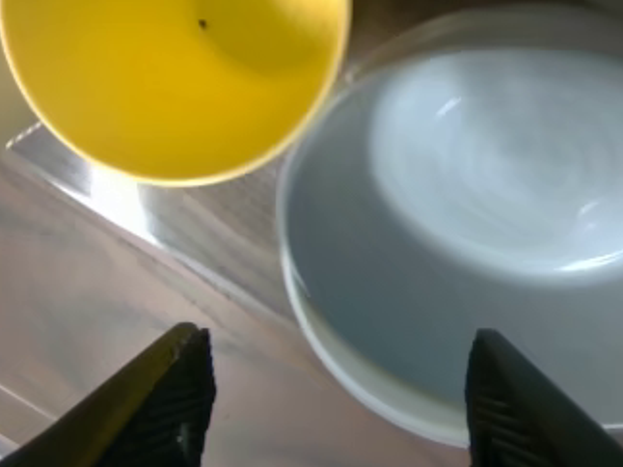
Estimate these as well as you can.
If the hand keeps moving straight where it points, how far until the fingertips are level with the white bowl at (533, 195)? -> approximately 11.9 centimeters
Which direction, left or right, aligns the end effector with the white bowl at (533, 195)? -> right
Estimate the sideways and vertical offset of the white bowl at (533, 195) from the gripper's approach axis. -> 6.9 centimeters to the right and 3.4 centimeters down
